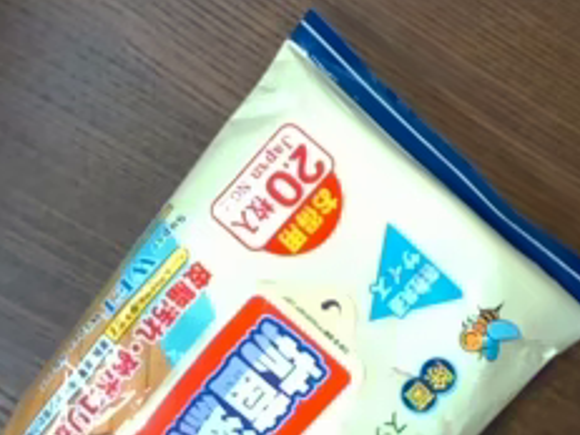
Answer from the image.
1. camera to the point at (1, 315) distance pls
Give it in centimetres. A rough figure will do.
29 cm
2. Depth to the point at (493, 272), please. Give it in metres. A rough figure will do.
0.25 m
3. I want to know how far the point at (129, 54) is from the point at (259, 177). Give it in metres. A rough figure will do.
0.07 m
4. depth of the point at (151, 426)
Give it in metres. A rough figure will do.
0.25 m
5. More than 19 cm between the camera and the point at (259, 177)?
yes
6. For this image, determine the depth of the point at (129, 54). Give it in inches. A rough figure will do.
11 in
